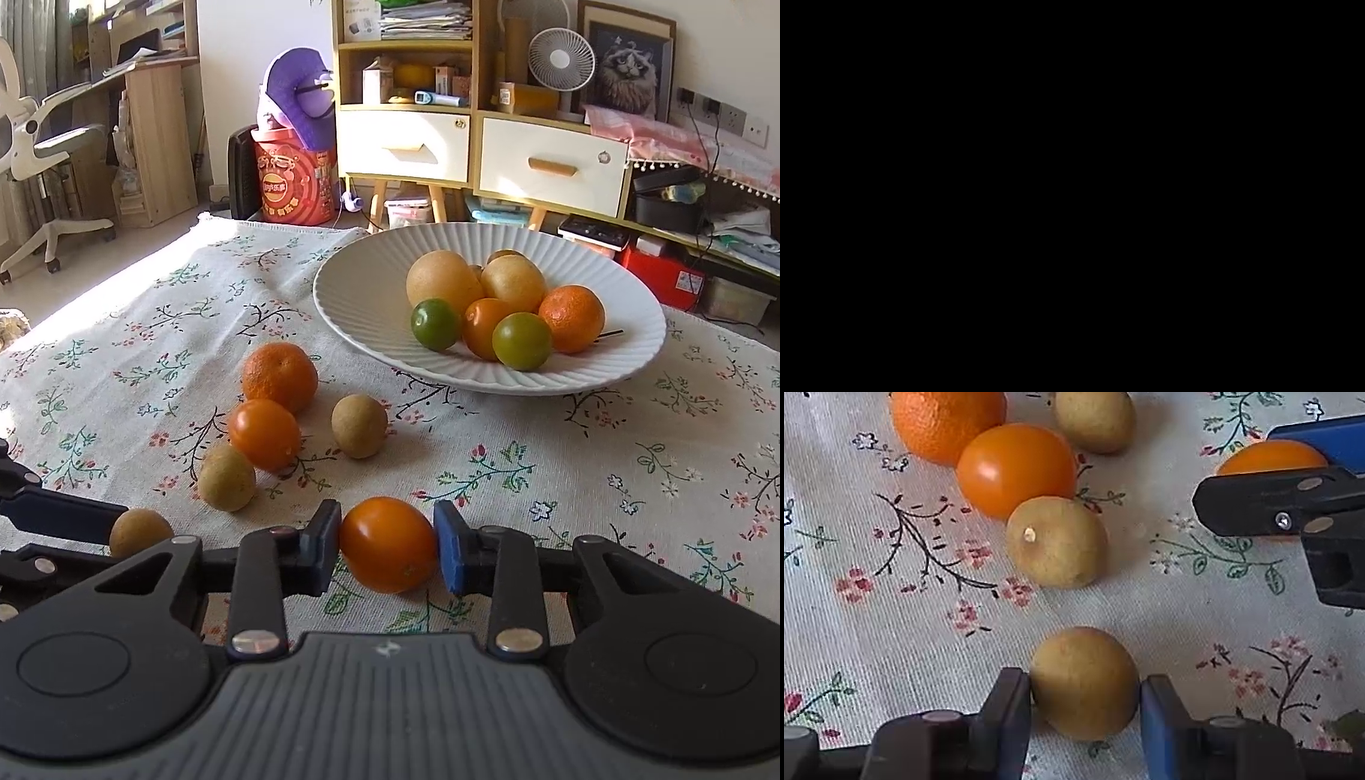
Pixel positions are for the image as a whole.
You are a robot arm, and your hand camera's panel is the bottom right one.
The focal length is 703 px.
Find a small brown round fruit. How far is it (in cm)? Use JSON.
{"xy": [1083, 681], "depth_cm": 14.6}
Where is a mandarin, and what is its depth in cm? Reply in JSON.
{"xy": [948, 406], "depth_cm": 20.5}
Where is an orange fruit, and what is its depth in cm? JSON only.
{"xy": [1016, 469], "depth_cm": 19.8}
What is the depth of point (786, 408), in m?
0.224
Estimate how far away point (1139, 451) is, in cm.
24.1
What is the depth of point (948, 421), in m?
0.206
